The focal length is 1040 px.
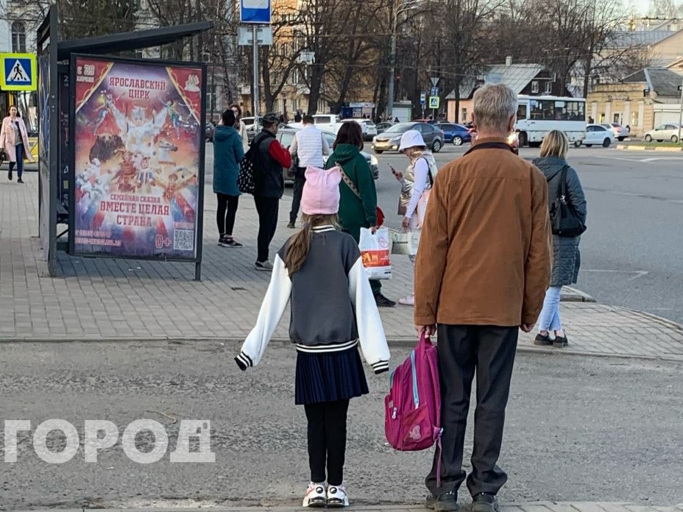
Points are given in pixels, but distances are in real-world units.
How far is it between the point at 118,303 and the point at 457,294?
5807 millimetres

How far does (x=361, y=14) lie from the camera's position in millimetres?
71362

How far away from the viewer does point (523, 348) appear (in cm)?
853

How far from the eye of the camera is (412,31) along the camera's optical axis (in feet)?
259

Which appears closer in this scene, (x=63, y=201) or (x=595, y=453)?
(x=595, y=453)

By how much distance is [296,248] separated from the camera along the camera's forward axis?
4.61 metres

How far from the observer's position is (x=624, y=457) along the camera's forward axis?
5627 mm

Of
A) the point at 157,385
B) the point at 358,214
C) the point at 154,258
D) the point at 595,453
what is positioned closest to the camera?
the point at 595,453

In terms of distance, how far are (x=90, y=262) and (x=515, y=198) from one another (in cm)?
847

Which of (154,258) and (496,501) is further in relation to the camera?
(154,258)

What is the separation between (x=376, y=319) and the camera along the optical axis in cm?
461

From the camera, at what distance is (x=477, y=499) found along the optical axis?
14.8 ft

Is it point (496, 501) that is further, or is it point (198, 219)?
point (198, 219)

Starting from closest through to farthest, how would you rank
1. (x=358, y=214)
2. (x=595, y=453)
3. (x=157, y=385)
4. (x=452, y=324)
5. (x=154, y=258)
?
(x=452, y=324)
(x=595, y=453)
(x=157, y=385)
(x=358, y=214)
(x=154, y=258)

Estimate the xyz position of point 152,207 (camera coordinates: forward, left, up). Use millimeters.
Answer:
(11098, 2011, 514)

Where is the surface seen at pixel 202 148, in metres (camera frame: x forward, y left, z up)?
(11.08, 1.48, 1.14)

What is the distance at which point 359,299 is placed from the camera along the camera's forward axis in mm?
4601

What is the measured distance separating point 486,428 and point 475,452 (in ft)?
0.39

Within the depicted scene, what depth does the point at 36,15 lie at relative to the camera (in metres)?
47.8

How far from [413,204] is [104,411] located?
447 centimetres

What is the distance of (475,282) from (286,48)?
6827cm

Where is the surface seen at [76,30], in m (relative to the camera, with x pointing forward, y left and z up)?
(38.14, 9.68, 8.25)

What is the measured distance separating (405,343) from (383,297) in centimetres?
185
